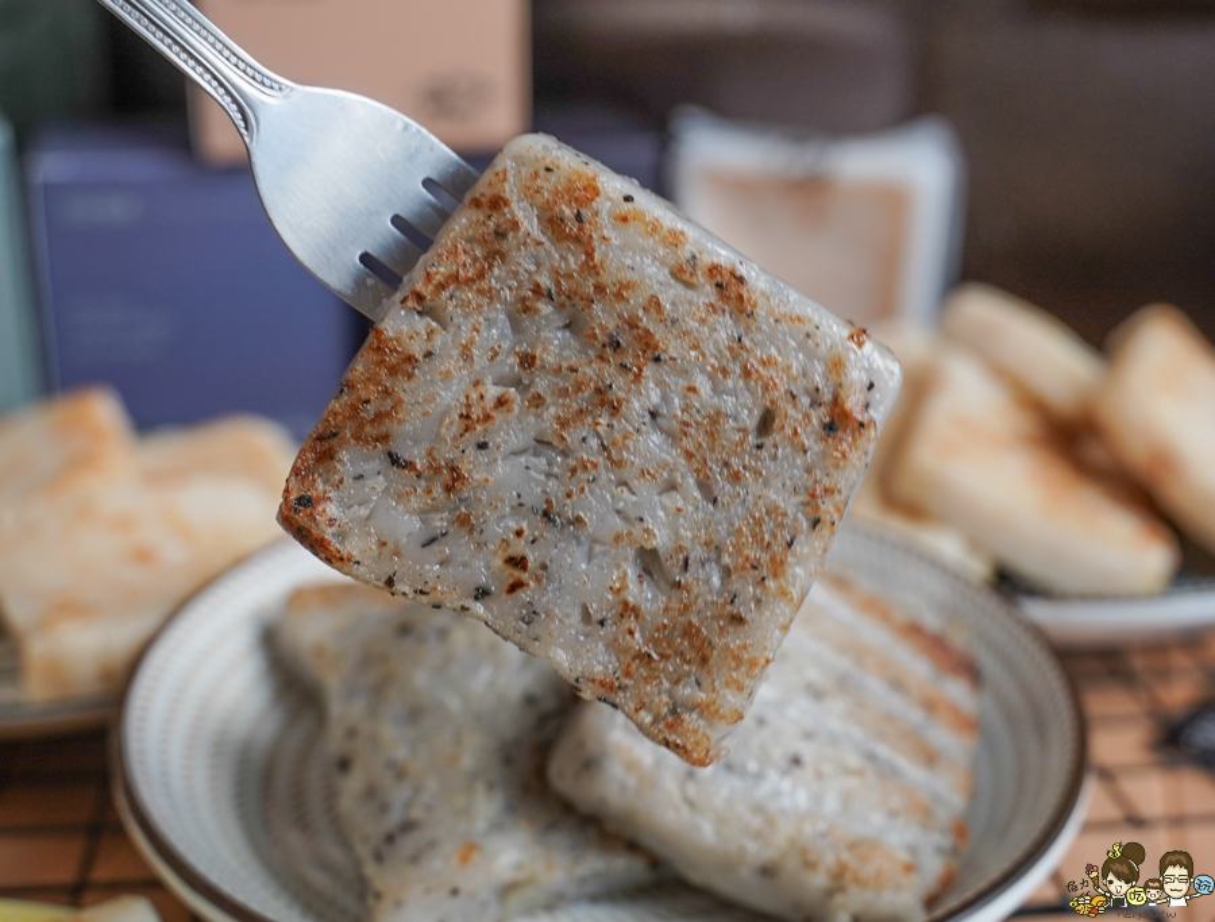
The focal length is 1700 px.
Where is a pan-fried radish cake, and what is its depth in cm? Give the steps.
Location: (598, 443)
Edges: (398, 297), (803, 594)
Size in pixels = √((803 − 398)² + (594 − 297)²) = 502 px
Physical size ≈ 7.8 cm
Distance = focal length × physical size ÷ size in pixels = 1700 × 7.8 ÷ 502 = 26.4 cm
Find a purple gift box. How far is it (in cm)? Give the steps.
Location: (174, 284)
Edges: (26, 157), (323, 408)
Size in pixels = √((323 − 26)² + (408 − 157)²) = 389 px
Physical size ≈ 11.0 cm
Distance = focal length × physical size ÷ size in pixels = 1700 × 11.0 ÷ 389 = 48.1 cm
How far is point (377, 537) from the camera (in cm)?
26.3
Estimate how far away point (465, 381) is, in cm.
26.3
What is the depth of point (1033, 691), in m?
0.338
